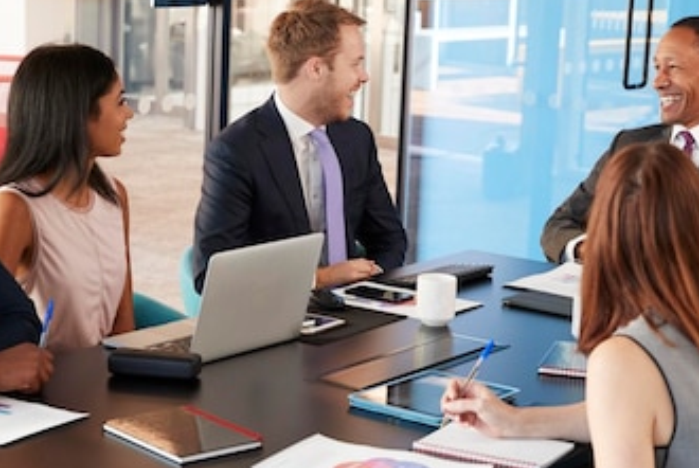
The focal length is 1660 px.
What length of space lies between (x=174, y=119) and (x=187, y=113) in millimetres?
59

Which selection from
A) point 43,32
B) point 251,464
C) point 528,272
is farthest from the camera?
point 43,32

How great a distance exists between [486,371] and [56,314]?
1.04m

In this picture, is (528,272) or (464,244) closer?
(528,272)

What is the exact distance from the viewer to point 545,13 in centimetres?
639

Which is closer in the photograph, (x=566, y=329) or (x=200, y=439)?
(x=200, y=439)

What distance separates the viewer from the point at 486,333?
12.1 feet

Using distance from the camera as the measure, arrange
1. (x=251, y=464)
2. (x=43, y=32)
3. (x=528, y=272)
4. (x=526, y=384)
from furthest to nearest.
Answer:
1. (x=43, y=32)
2. (x=528, y=272)
3. (x=526, y=384)
4. (x=251, y=464)

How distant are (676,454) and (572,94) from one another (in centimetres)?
406

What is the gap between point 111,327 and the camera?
3.93 meters

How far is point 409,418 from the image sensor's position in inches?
118

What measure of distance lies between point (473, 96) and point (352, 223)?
2202mm

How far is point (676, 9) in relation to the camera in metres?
5.87

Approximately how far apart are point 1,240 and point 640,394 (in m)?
1.75

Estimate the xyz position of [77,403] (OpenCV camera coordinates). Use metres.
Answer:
(-0.49, 0.31, 3.03)

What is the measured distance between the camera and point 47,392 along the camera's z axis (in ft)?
10.1

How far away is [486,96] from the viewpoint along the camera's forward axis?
262 inches

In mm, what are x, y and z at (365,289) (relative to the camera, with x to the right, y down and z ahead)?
(39, 134, 4033)

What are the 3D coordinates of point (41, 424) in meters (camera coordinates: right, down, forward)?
(-0.53, 0.33, 2.86)

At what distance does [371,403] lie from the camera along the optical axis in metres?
3.05

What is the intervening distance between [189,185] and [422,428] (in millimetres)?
4308

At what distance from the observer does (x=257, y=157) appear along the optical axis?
14.3 feet

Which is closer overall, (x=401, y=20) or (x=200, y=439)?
(x=200, y=439)
